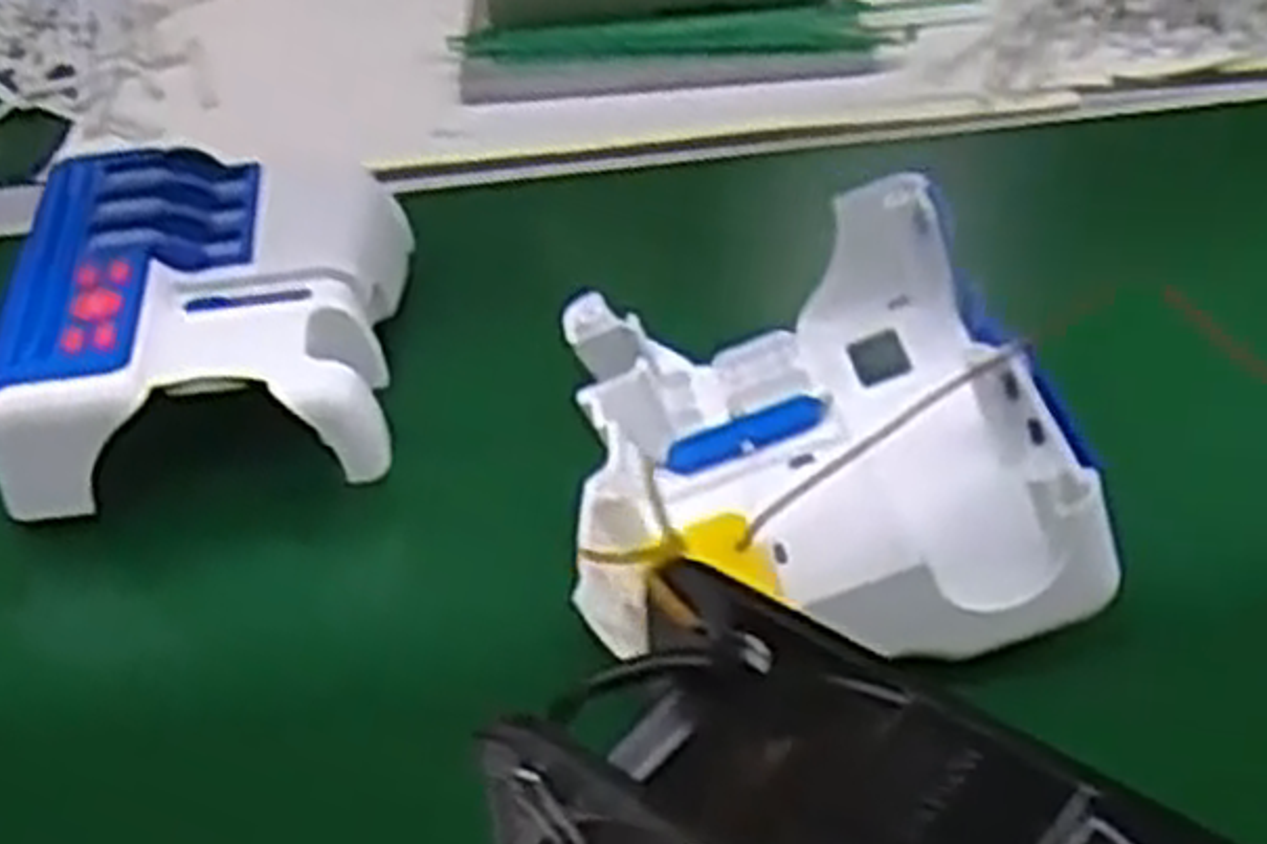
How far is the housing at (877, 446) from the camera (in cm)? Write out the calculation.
Endpoints: (576, 533), (1115, 533)
Physical size: about 17.0 cm
Apparent size = 1115 - 576 = 539 px
Focal length: about 1600 px
Depth = focal length * physical size / apparent size = 1600 * 17.0 / 539 = 50.5 cm
